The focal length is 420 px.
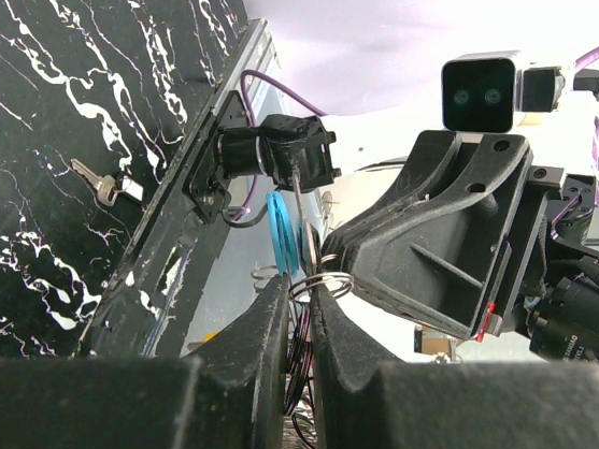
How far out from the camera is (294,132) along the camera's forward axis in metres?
0.482

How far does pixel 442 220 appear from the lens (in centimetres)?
18.2

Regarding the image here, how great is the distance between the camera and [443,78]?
0.247m

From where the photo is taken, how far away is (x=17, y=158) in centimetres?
28.1

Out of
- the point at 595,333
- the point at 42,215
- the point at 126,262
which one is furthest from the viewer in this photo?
the point at 126,262

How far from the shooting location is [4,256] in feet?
0.885

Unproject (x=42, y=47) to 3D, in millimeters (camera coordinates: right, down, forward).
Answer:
(-183, -126, 301)

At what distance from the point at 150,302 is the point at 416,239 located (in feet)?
1.048

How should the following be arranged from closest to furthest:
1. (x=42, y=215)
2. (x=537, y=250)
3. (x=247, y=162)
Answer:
(x=537, y=250) → (x=42, y=215) → (x=247, y=162)

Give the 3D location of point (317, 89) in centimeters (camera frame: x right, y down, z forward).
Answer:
(3.4, -25.3, 79.7)

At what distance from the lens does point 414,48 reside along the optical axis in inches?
27.43

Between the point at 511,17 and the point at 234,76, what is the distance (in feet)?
1.378

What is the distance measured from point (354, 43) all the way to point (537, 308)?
58.2 centimetres

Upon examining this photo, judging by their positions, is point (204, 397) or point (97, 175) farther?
point (97, 175)

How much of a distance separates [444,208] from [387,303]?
45mm

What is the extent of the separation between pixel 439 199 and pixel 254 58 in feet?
1.839

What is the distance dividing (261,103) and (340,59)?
0.167 metres

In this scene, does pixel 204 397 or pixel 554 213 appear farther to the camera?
pixel 554 213

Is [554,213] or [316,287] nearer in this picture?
[316,287]

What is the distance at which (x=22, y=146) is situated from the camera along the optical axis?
28.4cm

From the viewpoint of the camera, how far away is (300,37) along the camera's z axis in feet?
2.352

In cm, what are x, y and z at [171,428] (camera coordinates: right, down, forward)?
(-0.9, 1.4, 3.0)

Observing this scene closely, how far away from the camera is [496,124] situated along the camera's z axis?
0.238 meters
